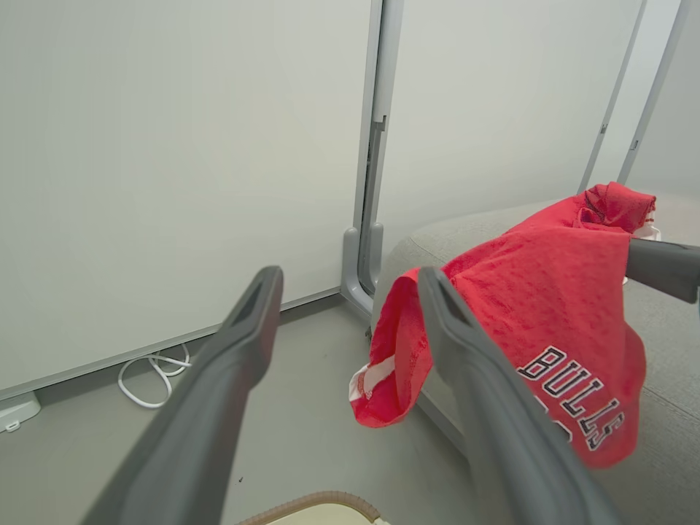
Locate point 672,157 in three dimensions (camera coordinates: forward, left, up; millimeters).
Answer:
(1130, -1102, 359)

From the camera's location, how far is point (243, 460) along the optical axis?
1.935ft

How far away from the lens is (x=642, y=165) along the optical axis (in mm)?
1229

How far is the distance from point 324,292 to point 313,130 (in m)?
0.397

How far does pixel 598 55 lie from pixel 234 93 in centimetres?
119.7

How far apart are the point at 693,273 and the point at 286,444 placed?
0.622 metres

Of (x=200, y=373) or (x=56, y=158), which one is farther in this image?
(x=56, y=158)

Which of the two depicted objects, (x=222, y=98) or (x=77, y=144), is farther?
(x=222, y=98)

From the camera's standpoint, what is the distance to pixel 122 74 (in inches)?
19.51

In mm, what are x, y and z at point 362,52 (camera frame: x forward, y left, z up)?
(678, -24, 412)

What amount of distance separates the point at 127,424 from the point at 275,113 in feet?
2.023

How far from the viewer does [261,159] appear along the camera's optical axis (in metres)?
0.664

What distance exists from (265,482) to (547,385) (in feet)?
1.745

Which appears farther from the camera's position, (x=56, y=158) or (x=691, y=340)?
(x=56, y=158)

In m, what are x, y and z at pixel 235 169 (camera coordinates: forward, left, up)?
(0.645, 0.207, 0.169)

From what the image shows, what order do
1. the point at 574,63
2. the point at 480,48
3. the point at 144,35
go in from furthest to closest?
the point at 574,63
the point at 480,48
the point at 144,35

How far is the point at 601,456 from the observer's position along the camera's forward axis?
0.184 m

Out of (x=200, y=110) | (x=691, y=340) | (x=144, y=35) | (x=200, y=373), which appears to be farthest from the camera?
(x=200, y=110)

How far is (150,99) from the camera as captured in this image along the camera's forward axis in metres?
0.528

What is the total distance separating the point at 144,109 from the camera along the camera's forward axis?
52.9cm

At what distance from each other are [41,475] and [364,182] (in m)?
0.782

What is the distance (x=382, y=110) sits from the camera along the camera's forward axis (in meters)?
0.764

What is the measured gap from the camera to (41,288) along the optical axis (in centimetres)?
55.9
